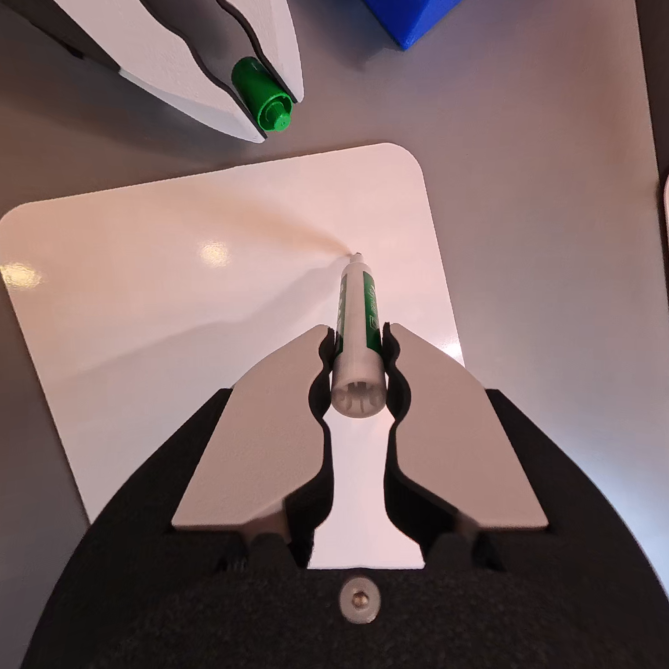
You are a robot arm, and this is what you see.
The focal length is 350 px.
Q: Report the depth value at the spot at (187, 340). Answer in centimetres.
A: 20.3 centimetres.
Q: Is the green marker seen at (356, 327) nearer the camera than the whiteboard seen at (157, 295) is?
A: yes
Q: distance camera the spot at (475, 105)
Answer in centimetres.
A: Its depth is about 22.6 centimetres.
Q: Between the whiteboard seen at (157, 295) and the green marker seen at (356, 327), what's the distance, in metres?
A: Approximately 0.127 metres.
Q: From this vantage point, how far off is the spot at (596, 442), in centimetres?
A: Around 23.8 centimetres.
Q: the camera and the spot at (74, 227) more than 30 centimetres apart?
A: no
